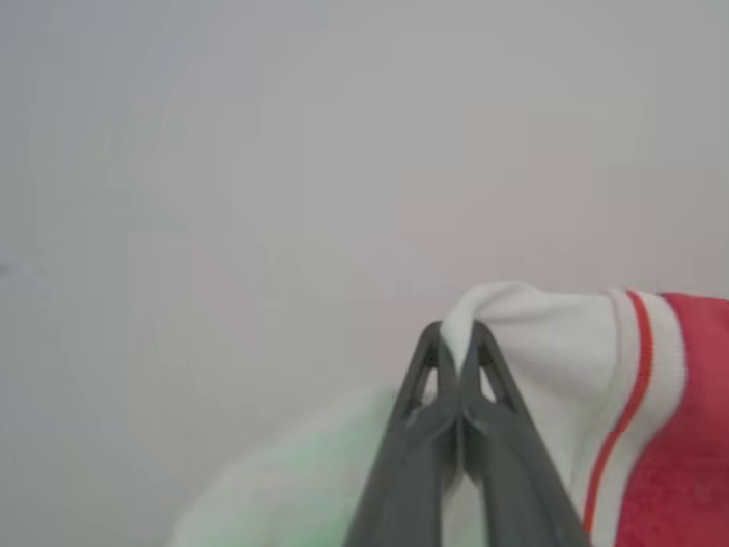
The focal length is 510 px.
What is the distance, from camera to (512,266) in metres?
0.270

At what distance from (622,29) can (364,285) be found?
0.194m

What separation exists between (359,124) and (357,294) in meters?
0.084

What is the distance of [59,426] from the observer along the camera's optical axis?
27.4 centimetres

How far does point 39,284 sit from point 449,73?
0.693 ft

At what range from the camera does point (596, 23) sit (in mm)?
249

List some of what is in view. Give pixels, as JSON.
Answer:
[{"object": "sleeve", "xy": [554, 358]}]

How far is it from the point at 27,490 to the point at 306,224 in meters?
0.189

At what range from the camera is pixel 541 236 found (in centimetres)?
27.1

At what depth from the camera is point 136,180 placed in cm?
24.8

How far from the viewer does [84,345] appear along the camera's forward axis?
0.869ft

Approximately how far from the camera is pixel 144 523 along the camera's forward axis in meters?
0.289

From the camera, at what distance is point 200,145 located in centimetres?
24.6

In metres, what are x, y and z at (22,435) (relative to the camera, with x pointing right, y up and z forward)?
(-0.161, -0.077, 0.273)

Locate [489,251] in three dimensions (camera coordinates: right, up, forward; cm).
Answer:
(6.6, 1.2, 26.6)
